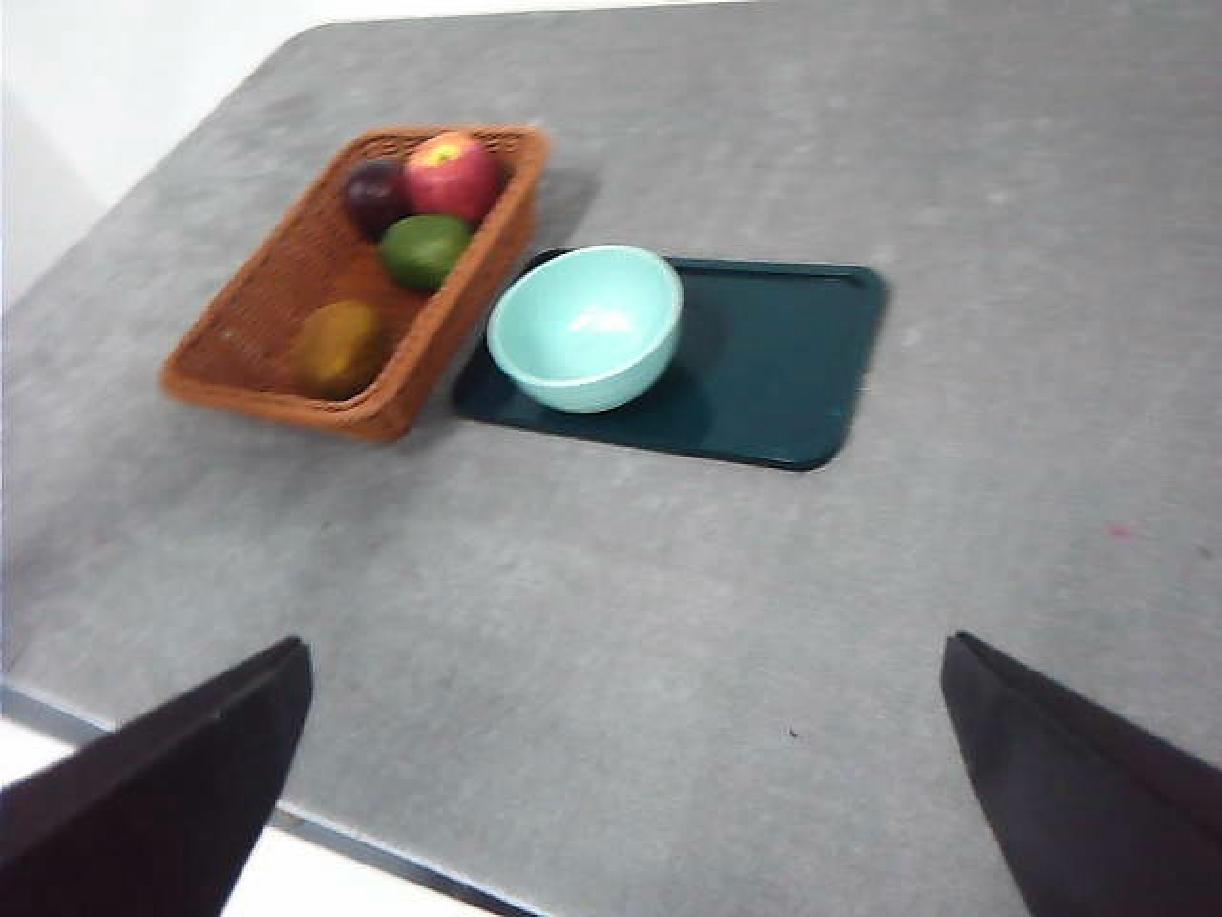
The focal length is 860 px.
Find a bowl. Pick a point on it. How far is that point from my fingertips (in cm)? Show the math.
Where the fingertips would meet: pixel (633, 663), depth ≈ 12.3 cm
Bowl: pixel (587, 325), depth ≈ 58.2 cm
Forward = object depth − fingertip depth = 58.2 − 12.3 = 45.9 cm
Right of the fingertips ≈ -2.8 cm
Down from the fingertips ≈ -11.8 cm
Straight-line distance = √(forward² + right² + down²) = √(45.9² + (-2.8)² + (-11.8)²) = 47.5 cm
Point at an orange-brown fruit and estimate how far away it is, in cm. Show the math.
Pixel: (338, 346)
Edge pixels: (302, 385), (376, 310)
Apparent size = √((376 − 302)² + (385 − 310)²) = 105 px
Actual size ≈ 7.0 cm
Distance from the camera = focal length × actual size / apparent size = 860 × 7.0 / 105 = 57.3 cm
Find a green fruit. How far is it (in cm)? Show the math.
Pixel: (424, 249)
Edge pixels: (397, 281), (443, 216)
Apparent size = √((443 − 397)² + (281 − 216)²) = 80 px
Actual size ≈ 5.9 cm
Distance from the camera = focal length × actual size / apparent size = 860 × 5.9 / 80 = 63.4 cm
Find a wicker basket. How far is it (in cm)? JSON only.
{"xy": [249, 325], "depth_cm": 63.9}
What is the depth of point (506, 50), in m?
0.884
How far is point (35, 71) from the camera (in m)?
1.267
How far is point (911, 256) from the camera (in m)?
0.573
